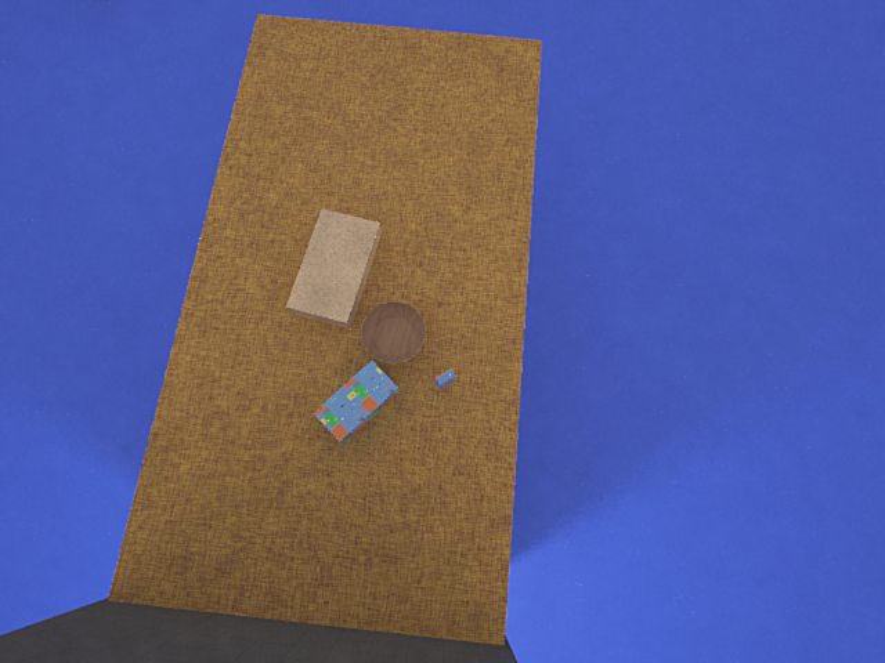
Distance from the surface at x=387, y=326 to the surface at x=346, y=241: 8.0 inches
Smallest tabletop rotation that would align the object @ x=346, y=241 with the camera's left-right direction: 75°
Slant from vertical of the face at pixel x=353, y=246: 90°
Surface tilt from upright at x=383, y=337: 90°
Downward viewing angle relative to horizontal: 74°
